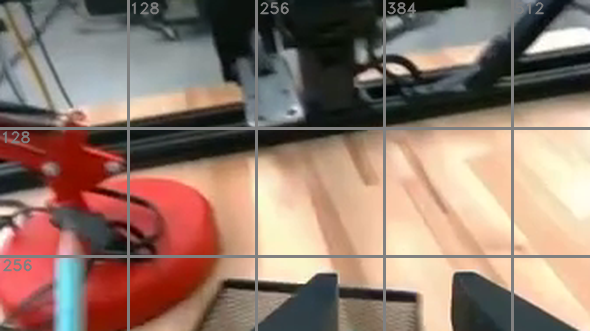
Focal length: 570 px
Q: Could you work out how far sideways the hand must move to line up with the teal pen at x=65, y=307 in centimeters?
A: Left by 10.0 centimetres
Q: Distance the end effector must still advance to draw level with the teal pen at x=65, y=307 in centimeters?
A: 6.1 centimetres
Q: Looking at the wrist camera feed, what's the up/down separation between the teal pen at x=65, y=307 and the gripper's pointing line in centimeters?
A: Down by 4.0 centimetres
